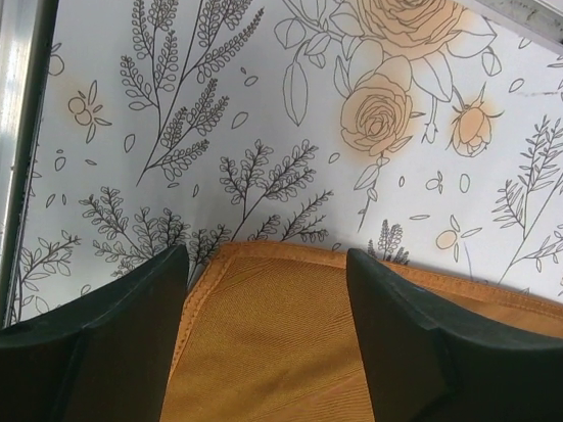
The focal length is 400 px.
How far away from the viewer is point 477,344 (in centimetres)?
6.2

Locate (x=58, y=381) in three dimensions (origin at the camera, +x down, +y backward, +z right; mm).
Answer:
(27, -61, -35)

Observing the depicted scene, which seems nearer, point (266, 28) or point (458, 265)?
point (266, 28)

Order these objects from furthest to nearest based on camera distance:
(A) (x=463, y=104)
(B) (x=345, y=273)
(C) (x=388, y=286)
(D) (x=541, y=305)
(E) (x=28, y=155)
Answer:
(D) (x=541, y=305) > (B) (x=345, y=273) > (A) (x=463, y=104) > (E) (x=28, y=155) > (C) (x=388, y=286)

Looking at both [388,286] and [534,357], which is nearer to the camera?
[534,357]

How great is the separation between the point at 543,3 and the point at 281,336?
17.1 centimetres

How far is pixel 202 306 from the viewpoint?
16.0 centimetres

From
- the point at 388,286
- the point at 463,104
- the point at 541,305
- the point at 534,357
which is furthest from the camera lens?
the point at 541,305

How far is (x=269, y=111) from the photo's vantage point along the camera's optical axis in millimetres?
134

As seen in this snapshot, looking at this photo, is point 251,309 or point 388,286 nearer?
point 388,286

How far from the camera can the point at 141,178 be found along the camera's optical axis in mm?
135

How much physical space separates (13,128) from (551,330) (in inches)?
9.98

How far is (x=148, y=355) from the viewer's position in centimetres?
10.6

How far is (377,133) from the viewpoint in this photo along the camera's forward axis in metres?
0.14

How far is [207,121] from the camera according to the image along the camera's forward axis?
0.432 ft

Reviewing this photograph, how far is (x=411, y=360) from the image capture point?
84 mm

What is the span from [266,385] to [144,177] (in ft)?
0.37

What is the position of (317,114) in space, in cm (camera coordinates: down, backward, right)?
(-3.3, -13.8, 1.2)

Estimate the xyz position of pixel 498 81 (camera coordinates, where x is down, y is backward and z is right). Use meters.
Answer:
(-0.047, -0.146, 0.078)

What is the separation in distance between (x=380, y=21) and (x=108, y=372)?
0.12 meters

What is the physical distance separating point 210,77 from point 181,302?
0.08 meters

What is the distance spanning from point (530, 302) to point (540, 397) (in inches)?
6.66

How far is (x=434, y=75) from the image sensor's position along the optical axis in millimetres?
140
